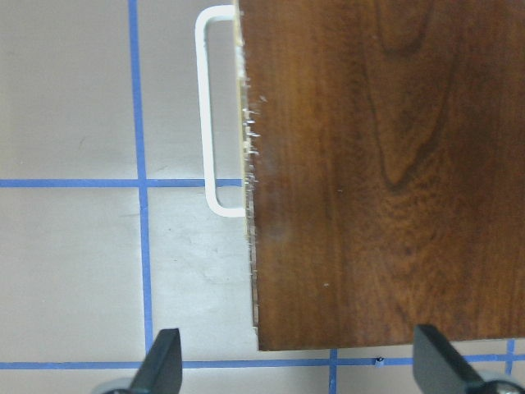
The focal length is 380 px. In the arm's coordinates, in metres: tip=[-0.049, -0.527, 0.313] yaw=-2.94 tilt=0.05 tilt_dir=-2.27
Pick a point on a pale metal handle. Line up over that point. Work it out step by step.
Pale metal handle: at (219, 12)
Going straight down, the gripper lands at: (277, 267)
Error right in the picture ≈ -0.041 m
Error up in the picture ≈ 0.191 m
Picture right, in the arm's axes = (cos(yaw), sin(yaw)) = (cos(-2.94), sin(-2.94)) = (-0.980, -0.200)
Picture up, in the arm's axes = (-sin(yaw), cos(yaw)) = (0.200, -0.980)
Move = error right · picture right + error up · picture up = -0.041 · (-0.980, -0.200) + 0.191 · (0.200, -0.980) = (0.078, -0.179) m
Goal = tip + move = (-0.049, -0.527) + (0.078, -0.179) = (0.029, -0.706) m
Length of the move = √(0.078² + (-0.179)²) = 0.195 m
Lined up before the move (within 0.02 m)? 0.195 ≥ 0.02, so no
